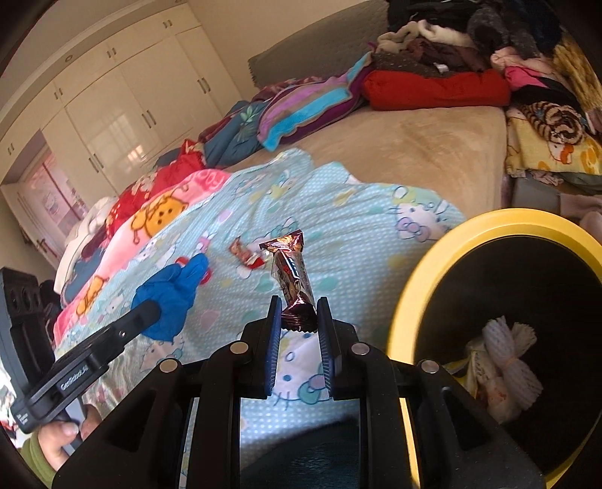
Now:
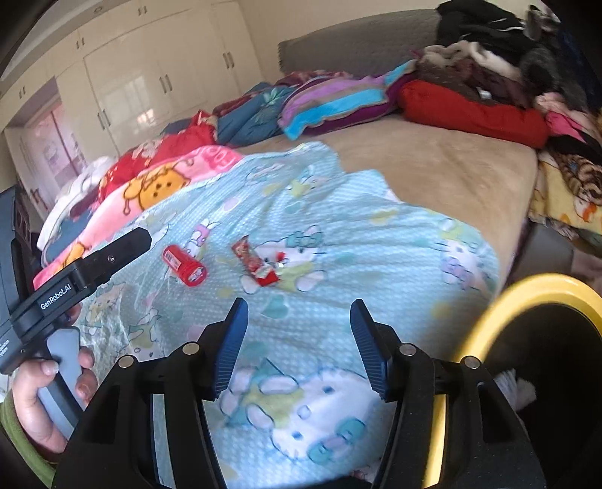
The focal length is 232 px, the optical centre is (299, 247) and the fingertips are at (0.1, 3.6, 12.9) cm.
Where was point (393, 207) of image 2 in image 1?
[351, 188]
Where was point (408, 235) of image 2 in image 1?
[364, 207]
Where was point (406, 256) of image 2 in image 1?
[362, 224]
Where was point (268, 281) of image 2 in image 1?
[257, 265]
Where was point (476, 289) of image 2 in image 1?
[433, 240]
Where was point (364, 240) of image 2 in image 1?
[328, 219]
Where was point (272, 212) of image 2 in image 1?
[257, 215]
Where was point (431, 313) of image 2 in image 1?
[388, 265]
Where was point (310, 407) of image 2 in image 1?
[294, 352]
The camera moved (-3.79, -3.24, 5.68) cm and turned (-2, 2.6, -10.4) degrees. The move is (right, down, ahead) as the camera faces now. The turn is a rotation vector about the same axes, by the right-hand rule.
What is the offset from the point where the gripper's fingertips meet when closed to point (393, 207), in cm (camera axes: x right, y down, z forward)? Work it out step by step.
Same point in image 1: (351, 188)
Lens distortion: too large to triangulate
Depth ~ 25.6 cm
Right of the camera ~ 11.2 cm
Down from the camera ~ -4.7 cm
Offset = (right, down, depth) - fingertips = (11.2, -4.7, 25.6) - (0.1, 3.6, 12.9) = (11.1, -8.3, 12.7) cm
Would closing now pinch that exact spot? no
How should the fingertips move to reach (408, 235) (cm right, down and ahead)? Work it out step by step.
Same point in image 1: (364, 207)
Lens distortion: too large to triangulate
Depth ~ 22.7 cm
Right of the camera ~ 11.7 cm
Down from the camera ~ -1.3 cm
Offset = (right, down, depth) - fingertips = (11.7, -1.3, 22.7) - (0.1, 3.6, 12.9) = (11.6, -4.9, 9.8) cm
Would closing now pinch that exact spot? no
